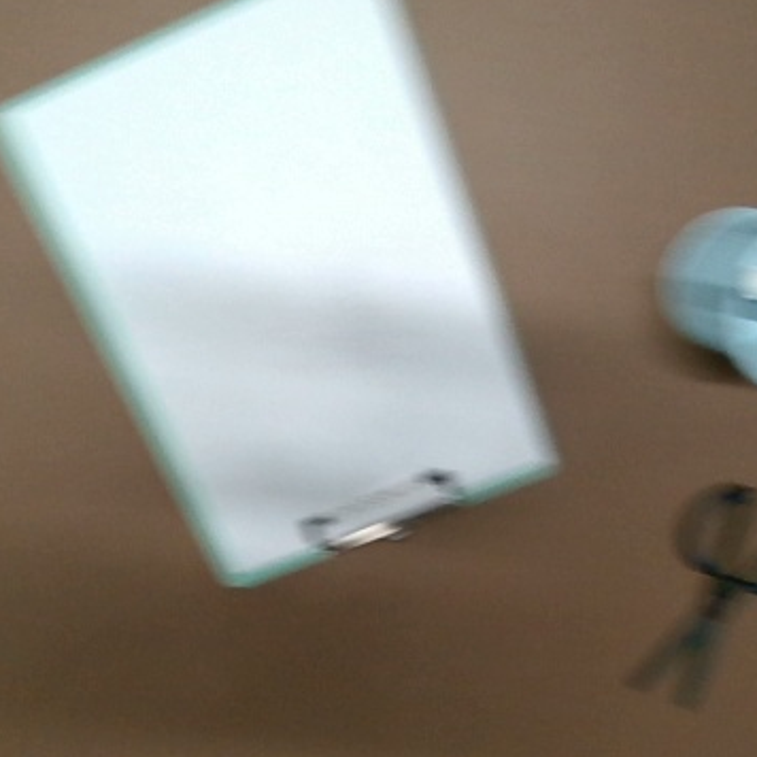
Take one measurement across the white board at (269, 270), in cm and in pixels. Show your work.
Physical span ≈ 28.4 cm
Opposite edges: (178, 23), (355, 500)
Span in pixels = √((355 - 178)² + (500 - 23)²) = 509 px
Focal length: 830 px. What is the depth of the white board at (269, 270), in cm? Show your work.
Depth = focal length × physical span / span in pixels = 830 × 28.4 / 509 = 46.3 cm
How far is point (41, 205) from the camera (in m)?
0.461
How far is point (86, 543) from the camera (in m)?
0.531
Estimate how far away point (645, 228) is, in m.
0.472
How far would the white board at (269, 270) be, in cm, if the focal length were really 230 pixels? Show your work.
Depth = focal length × physical span / span in pixels = 230 × 28.4 / 509 = 12.8 cm
